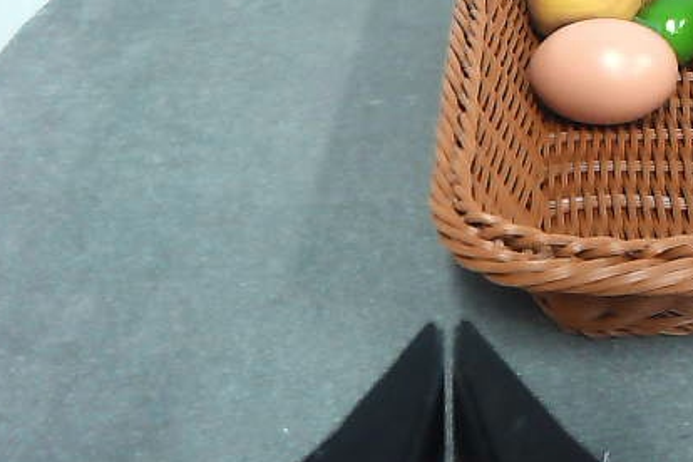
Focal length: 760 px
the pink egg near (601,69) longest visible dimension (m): 0.06
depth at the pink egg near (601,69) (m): 0.30
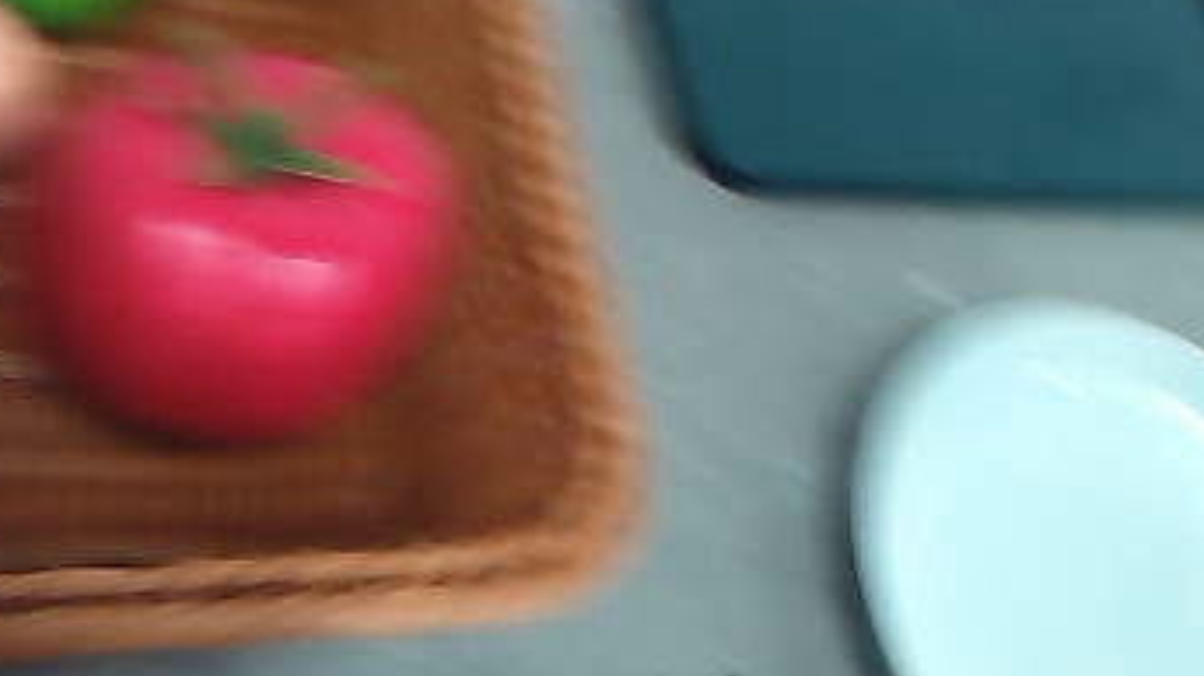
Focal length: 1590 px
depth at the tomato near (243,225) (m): 0.29
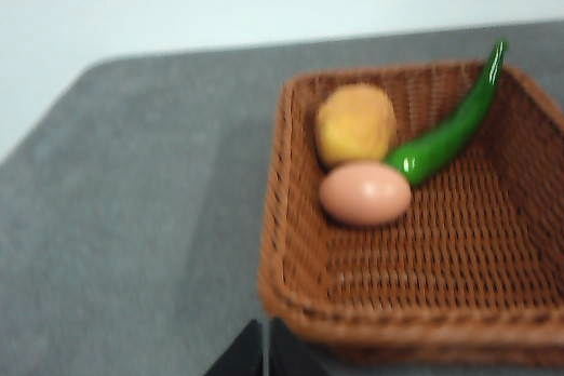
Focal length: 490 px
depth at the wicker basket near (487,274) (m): 0.29
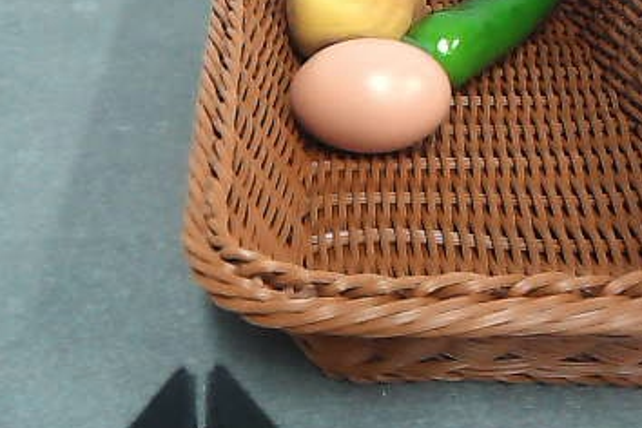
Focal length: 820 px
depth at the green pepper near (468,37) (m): 0.34
